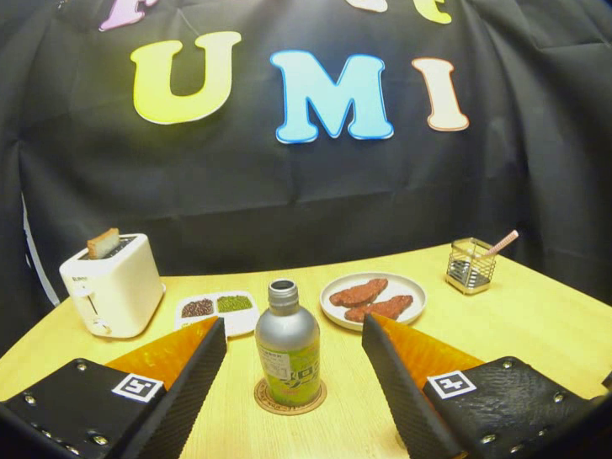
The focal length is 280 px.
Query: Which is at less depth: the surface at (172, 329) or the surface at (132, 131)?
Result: surface at (172, 329)
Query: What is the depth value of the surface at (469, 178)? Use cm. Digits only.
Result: 77.5
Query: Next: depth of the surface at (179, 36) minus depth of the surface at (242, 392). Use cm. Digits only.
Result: 22.8
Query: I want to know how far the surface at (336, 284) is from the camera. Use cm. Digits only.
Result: 52.9
